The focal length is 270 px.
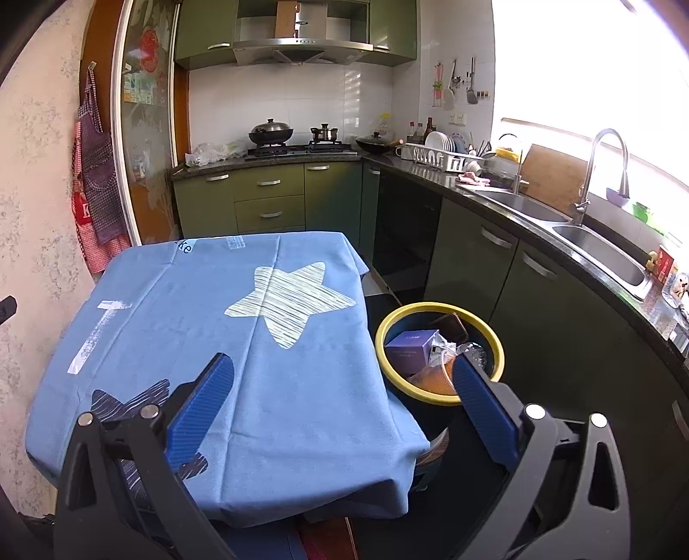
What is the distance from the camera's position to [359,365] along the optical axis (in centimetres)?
32.6

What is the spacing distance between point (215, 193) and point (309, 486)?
1668 millimetres

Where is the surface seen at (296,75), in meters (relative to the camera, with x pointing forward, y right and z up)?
(1.578, -0.356, 1.618)

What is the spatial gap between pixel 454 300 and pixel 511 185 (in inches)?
26.80

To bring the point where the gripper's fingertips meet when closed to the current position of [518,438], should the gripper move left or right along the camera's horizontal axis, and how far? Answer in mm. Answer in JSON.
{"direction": "right", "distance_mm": 50}

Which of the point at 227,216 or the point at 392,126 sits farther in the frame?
the point at 392,126

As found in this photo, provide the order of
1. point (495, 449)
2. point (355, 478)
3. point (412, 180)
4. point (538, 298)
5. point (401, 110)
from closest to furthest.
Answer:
point (495, 449), point (355, 478), point (538, 298), point (412, 180), point (401, 110)

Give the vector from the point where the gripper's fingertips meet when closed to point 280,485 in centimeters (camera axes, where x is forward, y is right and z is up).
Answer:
(6.3, -6.0, -15.6)

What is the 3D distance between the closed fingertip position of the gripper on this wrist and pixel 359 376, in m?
0.20

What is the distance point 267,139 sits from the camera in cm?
154.7

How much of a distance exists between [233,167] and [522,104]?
1712 mm

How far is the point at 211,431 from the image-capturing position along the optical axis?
0.760 ft

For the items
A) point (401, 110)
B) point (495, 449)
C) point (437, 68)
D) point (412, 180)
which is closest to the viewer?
point (495, 449)

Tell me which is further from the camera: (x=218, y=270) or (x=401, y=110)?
(x=401, y=110)

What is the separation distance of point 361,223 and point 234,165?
0.96 m

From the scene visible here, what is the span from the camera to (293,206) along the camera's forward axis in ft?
5.49

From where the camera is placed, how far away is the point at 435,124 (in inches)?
61.30

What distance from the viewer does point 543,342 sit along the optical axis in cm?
56.1

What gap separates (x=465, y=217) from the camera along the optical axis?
2.739 ft

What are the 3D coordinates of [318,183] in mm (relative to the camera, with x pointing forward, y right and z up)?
(1632, -157, 640)

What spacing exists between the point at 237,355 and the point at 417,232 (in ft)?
3.35

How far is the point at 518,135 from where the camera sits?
1.00 m

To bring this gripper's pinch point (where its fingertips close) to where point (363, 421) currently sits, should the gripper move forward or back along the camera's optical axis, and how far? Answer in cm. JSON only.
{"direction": "forward", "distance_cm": 13.0}

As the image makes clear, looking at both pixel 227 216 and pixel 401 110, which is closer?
pixel 227 216

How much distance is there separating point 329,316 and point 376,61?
2209 millimetres

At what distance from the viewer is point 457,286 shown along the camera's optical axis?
941 mm

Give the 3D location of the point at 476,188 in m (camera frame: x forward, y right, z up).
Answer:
(0.930, 0.546, 0.382)
